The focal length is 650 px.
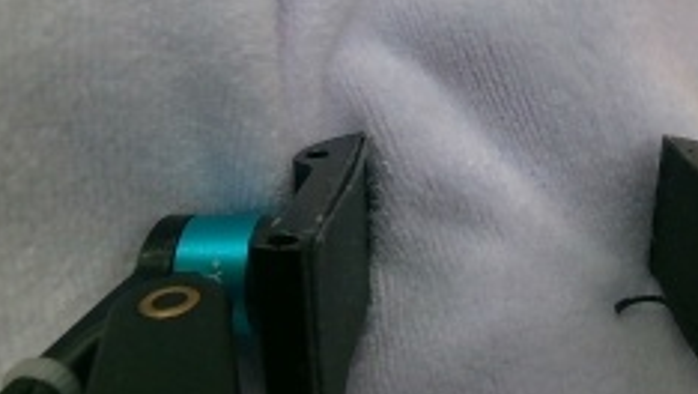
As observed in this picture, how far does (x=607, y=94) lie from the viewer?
120 mm

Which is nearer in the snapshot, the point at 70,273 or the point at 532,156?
the point at 70,273

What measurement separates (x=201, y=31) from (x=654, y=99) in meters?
0.086

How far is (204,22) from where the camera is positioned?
10.2cm

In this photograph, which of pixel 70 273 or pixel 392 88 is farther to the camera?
pixel 392 88

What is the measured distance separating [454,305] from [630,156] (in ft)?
0.151

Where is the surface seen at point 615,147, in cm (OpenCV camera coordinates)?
(5.2, -0.9, 12.0)

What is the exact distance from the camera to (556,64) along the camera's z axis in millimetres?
121

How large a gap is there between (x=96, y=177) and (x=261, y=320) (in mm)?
34

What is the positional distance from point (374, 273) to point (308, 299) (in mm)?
36

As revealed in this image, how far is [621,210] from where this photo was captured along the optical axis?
122 millimetres

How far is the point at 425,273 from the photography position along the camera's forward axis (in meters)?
0.114

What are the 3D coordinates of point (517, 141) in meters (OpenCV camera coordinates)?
(0.033, -0.011, 0.124)

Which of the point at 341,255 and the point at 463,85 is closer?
the point at 341,255

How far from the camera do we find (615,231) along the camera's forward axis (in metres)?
0.121

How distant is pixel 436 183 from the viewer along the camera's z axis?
0.115 m

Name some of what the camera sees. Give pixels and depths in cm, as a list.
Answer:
- white towel [505, 97]: 12.3 cm

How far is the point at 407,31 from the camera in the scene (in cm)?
12.4
